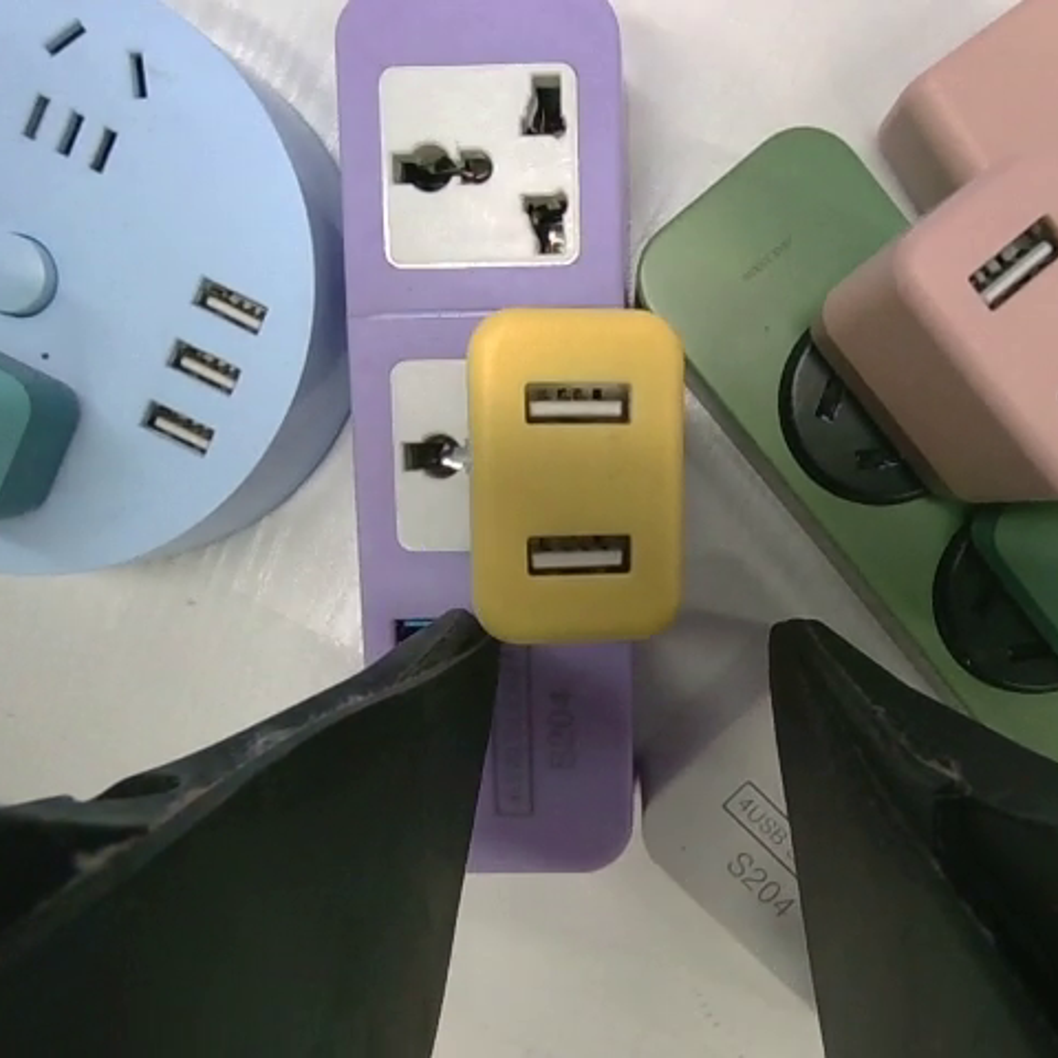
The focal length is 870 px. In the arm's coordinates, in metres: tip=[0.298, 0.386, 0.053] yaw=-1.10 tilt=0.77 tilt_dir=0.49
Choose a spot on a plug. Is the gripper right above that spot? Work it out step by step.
Plug: at (1006, 340)
Spot straight below the gripper: (630, 627)
Offset right in the picture ≈ 0.046 m
Offset up in the picture ≈ 0.045 m
Picture right, in the arm's axes = (cos(yaw), sin(yaw)) = (cos(-1.10), sin(-1.10)) = (0.454, -0.891)
Picture up, in the arm's axes = (-sin(yaw), cos(yaw)) = (0.891, 0.454)
Move = offset right · picture right + offset up · picture up = 0.046 · (0.454, -0.891) + 0.045 · (0.891, 0.454) = (0.061, -0.021) m
Goal = tip + move = (0.298, 0.386) + (0.061, -0.021) = (0.359, 0.365) m
Length of the move = √(0.061² + (-0.021)²) = 0.065 m
Lined up (within 0.02 m)? 0.065 ≥ 0.02, so no
